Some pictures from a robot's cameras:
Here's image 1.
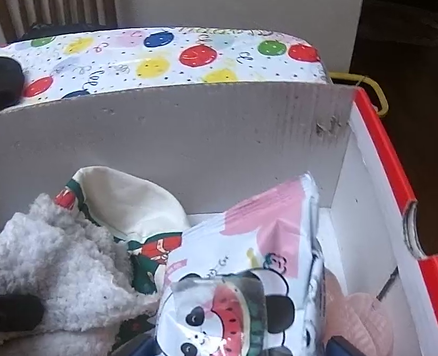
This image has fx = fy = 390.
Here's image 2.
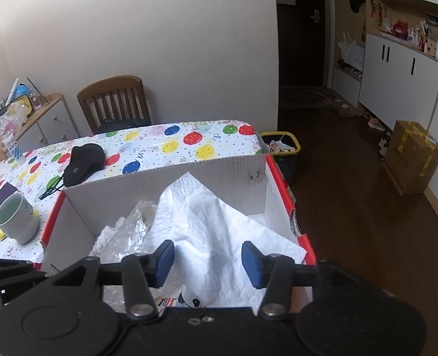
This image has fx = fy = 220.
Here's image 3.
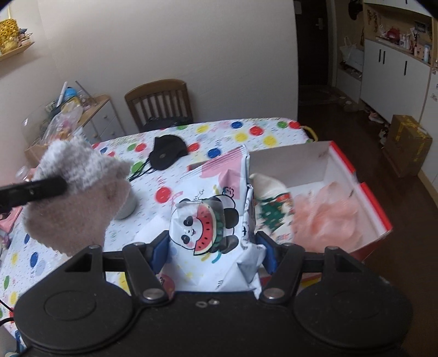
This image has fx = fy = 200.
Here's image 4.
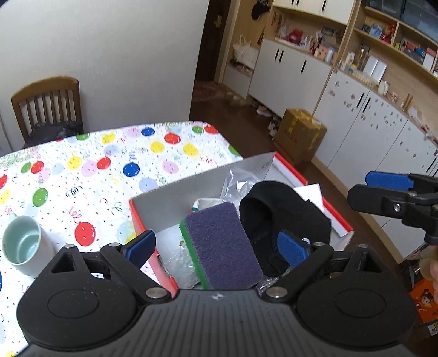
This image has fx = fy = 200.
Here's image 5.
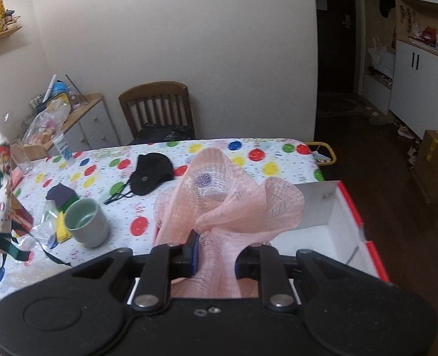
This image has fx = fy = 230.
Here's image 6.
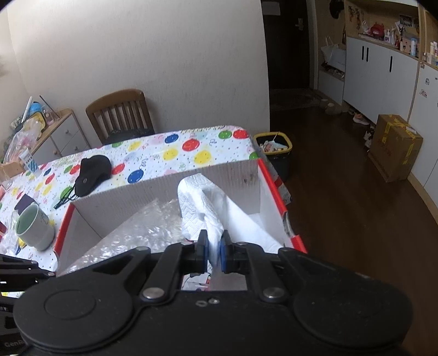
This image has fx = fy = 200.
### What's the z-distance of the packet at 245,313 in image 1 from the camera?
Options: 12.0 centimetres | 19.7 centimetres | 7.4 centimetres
12.0 centimetres

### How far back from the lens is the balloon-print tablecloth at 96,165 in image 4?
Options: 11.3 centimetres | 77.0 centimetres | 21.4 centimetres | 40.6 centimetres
40.6 centimetres

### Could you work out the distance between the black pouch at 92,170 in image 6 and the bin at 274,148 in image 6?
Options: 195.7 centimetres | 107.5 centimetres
107.5 centimetres

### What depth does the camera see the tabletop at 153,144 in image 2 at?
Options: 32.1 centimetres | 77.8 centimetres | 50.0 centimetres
50.0 centimetres

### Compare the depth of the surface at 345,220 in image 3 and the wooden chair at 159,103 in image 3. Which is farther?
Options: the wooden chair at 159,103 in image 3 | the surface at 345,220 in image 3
the wooden chair at 159,103 in image 3

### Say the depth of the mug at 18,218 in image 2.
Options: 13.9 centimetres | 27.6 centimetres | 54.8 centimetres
27.6 centimetres

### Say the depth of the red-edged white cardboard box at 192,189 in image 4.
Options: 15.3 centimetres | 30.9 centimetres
30.9 centimetres

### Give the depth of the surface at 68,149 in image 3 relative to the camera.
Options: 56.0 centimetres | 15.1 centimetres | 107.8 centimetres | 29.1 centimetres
15.1 centimetres

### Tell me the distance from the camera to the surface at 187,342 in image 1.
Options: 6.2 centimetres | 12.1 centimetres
12.1 centimetres

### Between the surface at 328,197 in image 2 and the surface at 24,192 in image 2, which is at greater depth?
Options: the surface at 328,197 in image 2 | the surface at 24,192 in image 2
the surface at 328,197 in image 2

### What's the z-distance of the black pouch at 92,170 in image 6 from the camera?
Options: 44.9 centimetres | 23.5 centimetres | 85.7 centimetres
44.9 centimetres

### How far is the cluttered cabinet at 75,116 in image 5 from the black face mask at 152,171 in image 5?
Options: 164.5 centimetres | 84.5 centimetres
84.5 centimetres

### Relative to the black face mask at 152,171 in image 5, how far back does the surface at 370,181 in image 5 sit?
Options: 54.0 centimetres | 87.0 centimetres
87.0 centimetres

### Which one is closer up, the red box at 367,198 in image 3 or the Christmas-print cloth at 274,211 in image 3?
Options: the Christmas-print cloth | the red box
the red box

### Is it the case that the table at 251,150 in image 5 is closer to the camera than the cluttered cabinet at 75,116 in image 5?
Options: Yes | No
Yes

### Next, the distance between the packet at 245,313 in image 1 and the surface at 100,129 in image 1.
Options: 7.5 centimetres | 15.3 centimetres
15.3 centimetres

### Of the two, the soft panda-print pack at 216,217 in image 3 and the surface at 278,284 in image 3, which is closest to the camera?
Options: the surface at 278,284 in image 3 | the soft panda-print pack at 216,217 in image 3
the surface at 278,284 in image 3

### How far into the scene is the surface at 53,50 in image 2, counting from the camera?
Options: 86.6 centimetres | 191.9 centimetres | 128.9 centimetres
86.6 centimetres

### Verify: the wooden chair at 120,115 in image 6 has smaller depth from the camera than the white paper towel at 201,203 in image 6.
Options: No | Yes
No

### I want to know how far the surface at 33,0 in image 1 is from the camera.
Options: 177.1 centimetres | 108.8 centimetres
108.8 centimetres

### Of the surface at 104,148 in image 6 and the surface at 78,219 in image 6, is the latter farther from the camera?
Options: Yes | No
No

